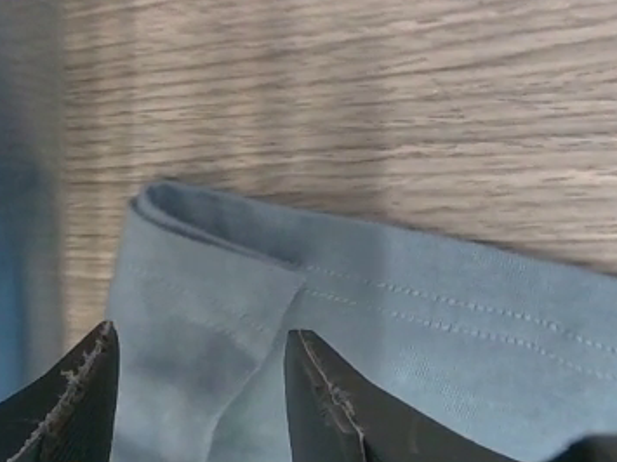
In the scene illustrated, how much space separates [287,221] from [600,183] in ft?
0.218

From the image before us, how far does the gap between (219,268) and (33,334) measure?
66mm

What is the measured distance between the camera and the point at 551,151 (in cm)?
14.6

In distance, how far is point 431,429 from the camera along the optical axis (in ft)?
0.298

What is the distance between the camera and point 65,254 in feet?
0.613

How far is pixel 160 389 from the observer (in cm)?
18.5

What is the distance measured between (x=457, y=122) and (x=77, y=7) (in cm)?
9.8

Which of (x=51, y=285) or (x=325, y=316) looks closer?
(x=325, y=316)

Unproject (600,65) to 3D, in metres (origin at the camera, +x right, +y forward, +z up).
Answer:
(0.056, 0.140, 0.032)

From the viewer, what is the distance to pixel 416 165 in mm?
154

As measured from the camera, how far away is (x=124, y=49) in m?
0.168

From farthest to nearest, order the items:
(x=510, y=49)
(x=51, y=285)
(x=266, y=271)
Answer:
1. (x=51, y=285)
2. (x=266, y=271)
3. (x=510, y=49)

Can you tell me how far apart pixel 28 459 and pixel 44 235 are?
0.120m

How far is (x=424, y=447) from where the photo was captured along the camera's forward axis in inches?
3.25

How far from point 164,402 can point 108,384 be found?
0.069 metres

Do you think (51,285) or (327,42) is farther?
(51,285)

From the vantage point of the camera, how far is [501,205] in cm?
15.1

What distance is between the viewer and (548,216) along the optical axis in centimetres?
14.9

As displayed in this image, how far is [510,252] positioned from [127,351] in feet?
0.334

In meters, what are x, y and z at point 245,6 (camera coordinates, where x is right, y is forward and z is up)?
(-0.015, 0.157, 0.051)

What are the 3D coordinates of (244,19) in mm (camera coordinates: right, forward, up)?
(-15, 158, 48)

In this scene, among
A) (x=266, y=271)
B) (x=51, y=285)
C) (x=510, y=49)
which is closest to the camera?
(x=510, y=49)
